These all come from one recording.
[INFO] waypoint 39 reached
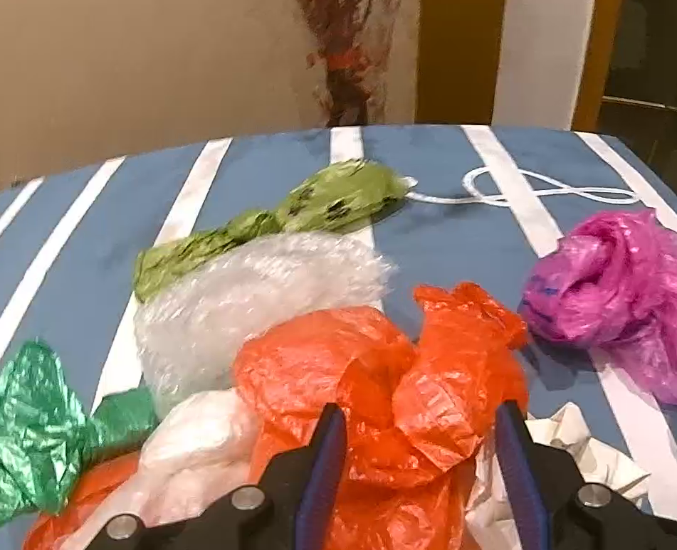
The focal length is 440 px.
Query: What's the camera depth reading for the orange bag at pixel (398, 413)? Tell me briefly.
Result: Looks like 4.6in.
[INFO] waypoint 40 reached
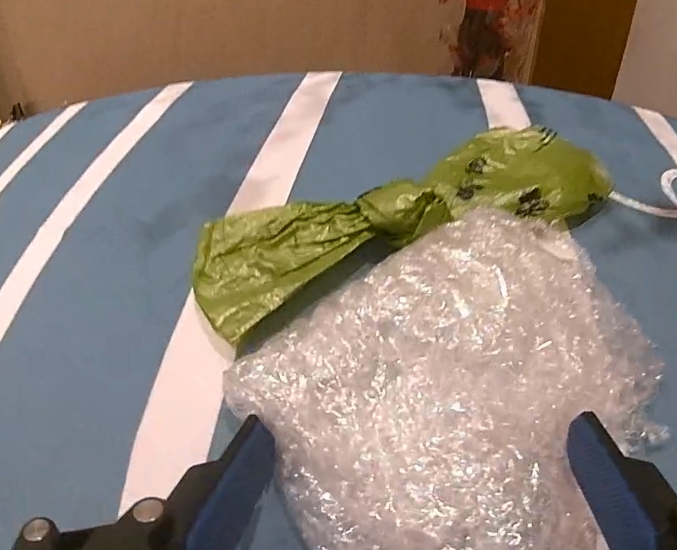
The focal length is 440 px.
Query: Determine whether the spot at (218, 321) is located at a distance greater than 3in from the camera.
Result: yes
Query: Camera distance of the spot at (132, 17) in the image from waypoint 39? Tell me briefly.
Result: Somewhere near 27.0in.
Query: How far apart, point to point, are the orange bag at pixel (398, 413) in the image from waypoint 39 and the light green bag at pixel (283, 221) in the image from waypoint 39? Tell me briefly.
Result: I get 7.4in.
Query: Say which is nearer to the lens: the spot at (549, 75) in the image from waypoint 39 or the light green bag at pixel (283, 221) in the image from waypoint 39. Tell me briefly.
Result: That's the light green bag at pixel (283, 221) in the image from waypoint 39.
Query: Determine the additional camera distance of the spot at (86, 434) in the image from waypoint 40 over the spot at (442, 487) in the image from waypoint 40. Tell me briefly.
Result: 1.6in, approximately.
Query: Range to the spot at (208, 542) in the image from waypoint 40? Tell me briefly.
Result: Approximately 2.8in.
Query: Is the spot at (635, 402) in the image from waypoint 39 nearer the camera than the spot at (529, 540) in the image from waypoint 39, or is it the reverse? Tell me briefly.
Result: The closer one is the spot at (529, 540) in the image from waypoint 39.
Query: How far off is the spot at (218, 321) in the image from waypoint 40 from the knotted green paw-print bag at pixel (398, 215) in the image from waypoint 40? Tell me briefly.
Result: About 3.0in, straight-line.
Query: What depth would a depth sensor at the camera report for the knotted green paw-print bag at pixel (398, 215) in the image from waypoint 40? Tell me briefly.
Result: Close to 6.2in.
